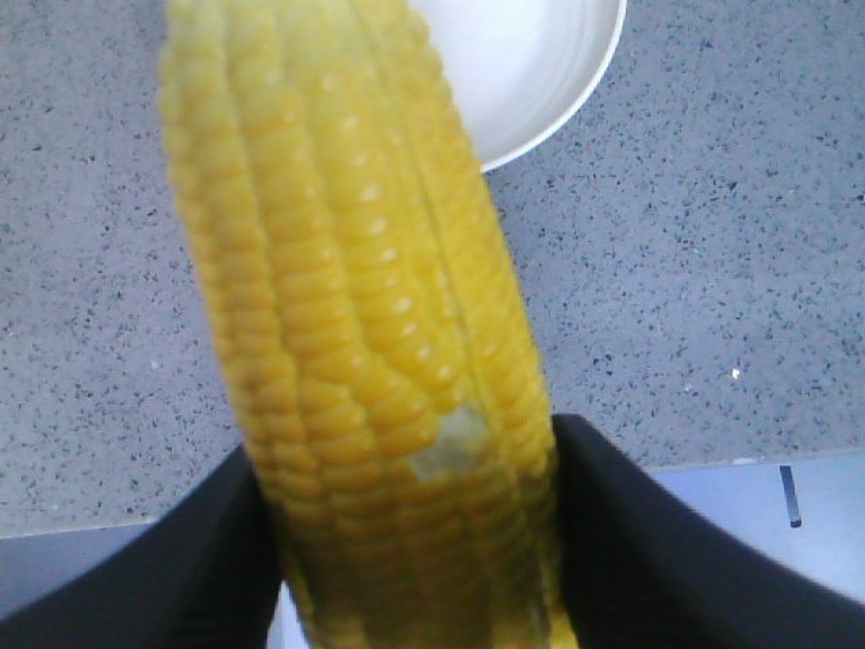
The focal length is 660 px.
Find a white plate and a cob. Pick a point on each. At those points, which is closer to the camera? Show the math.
White plate: pixel (523, 60), depth ≈ 30.7 cm
Cob: pixel (376, 352), depth ≈ 8.3 cm
Comparison: 8.3 < 30.7
Closer: cob
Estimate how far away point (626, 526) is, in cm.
8.1
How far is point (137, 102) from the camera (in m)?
0.31
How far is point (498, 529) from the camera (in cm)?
9.0
